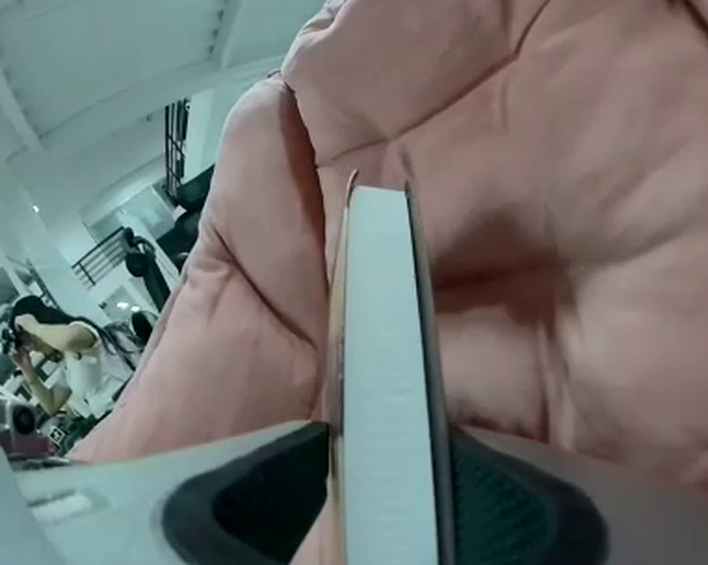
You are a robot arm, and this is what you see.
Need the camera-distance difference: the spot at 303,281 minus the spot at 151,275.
About -34.7 inches

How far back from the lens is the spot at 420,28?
About 5.8 inches

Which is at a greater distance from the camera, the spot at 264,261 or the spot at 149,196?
The spot at 149,196

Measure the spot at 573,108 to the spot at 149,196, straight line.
About 252.3 inches

